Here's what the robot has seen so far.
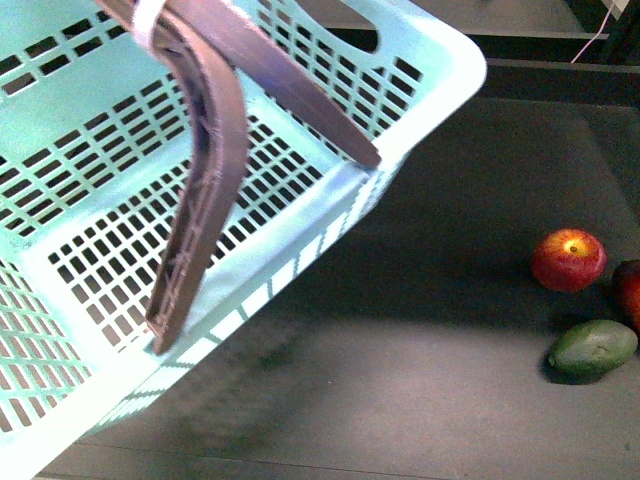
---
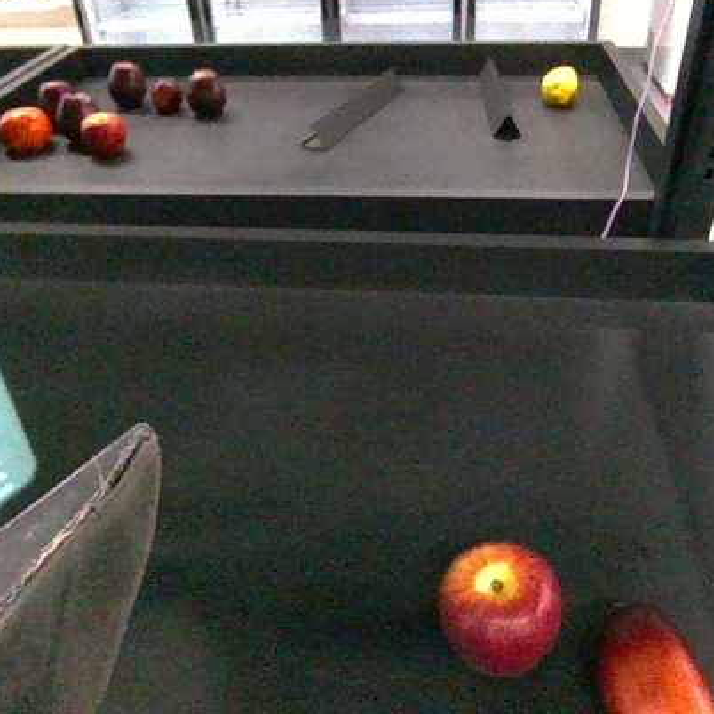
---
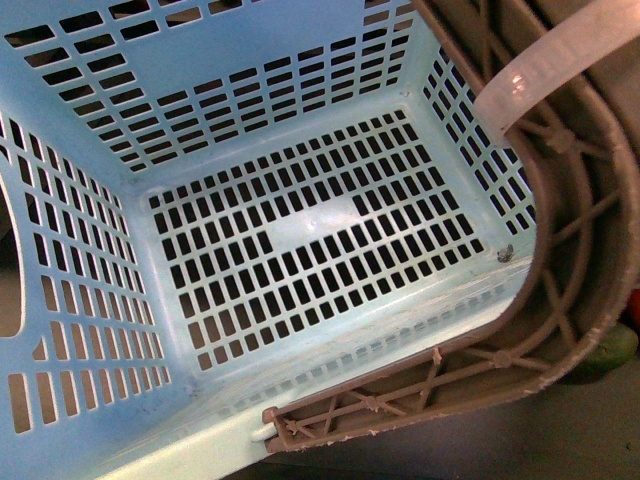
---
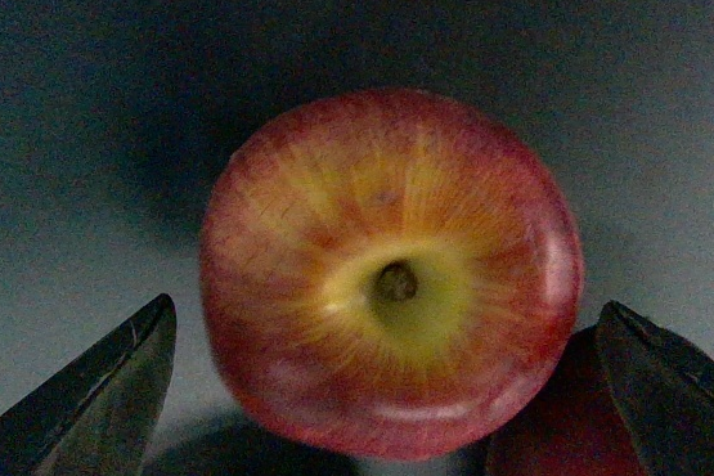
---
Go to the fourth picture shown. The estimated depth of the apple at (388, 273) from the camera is 90 mm.
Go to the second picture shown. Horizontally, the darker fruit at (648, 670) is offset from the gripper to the right.
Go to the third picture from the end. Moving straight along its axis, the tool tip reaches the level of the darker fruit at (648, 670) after 181 mm.
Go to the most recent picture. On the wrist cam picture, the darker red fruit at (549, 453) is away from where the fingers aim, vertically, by 45 mm down.
